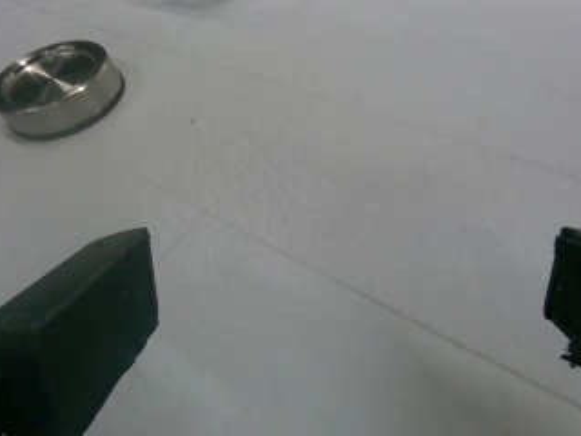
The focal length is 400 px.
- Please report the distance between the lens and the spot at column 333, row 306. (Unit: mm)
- approximately 153 mm
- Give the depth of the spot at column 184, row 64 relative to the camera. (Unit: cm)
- approximately 26.4 cm
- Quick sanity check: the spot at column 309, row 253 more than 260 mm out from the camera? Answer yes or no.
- no
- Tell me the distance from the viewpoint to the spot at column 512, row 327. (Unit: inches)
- approximately 5.4 in
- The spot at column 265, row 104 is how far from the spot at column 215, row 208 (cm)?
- approximately 7.4 cm
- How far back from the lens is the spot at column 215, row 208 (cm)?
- approximately 19.0 cm
